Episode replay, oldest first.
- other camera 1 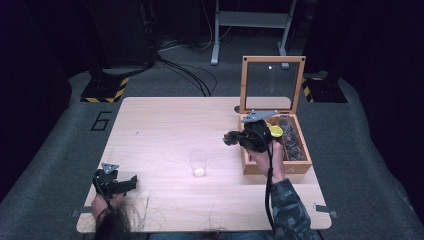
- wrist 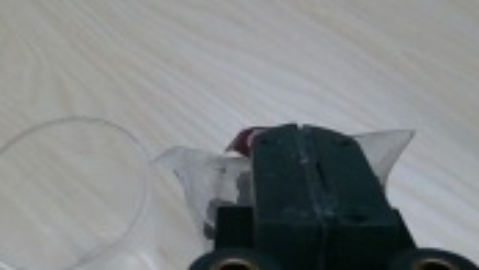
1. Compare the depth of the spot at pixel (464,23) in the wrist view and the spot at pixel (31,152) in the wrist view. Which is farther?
The spot at pixel (464,23) in the wrist view.
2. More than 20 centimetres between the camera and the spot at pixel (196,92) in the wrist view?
Yes.
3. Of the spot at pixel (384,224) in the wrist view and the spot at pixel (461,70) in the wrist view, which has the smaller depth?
The spot at pixel (384,224) in the wrist view.
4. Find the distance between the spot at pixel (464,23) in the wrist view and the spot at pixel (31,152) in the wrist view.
29.1 centimetres.
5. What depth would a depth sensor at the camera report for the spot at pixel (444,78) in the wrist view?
37.2 centimetres.
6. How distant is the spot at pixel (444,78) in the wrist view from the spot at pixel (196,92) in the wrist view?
15.5 centimetres.
